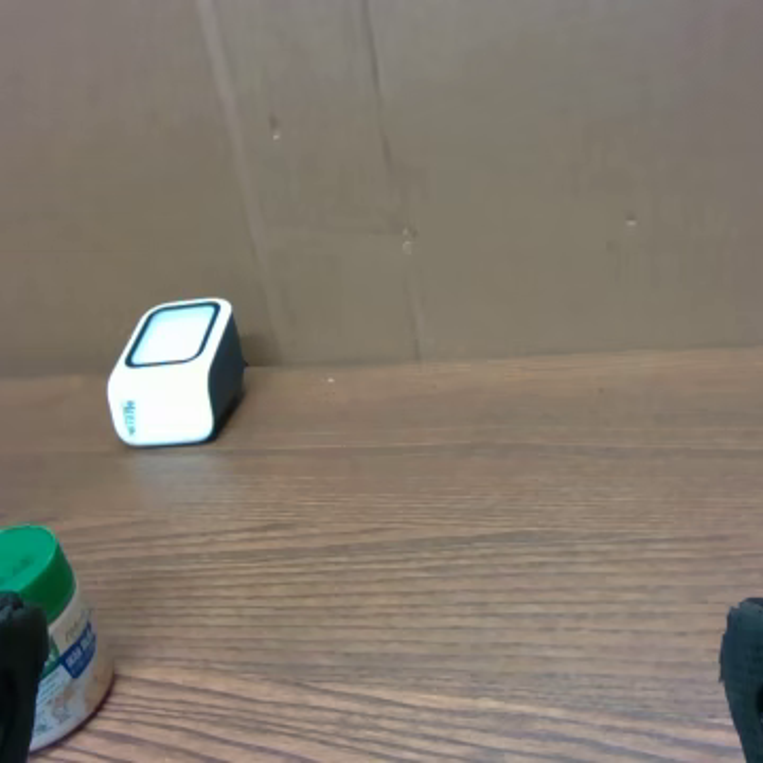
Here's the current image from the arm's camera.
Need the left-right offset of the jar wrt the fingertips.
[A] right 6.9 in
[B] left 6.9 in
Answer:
B
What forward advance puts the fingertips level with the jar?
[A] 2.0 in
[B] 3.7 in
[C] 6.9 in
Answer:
C
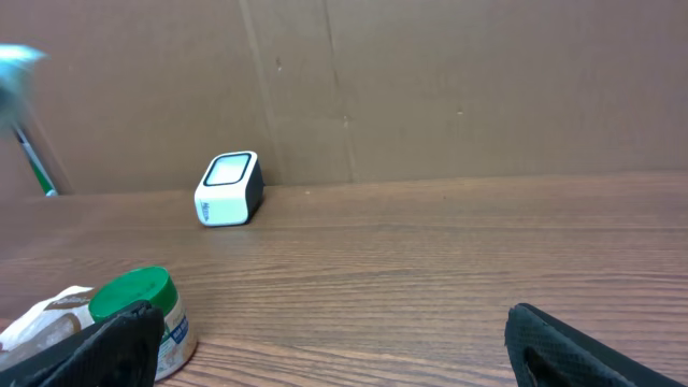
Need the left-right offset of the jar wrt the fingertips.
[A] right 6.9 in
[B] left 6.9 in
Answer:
B
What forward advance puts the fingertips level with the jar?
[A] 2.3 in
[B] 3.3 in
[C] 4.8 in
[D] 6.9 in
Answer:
D
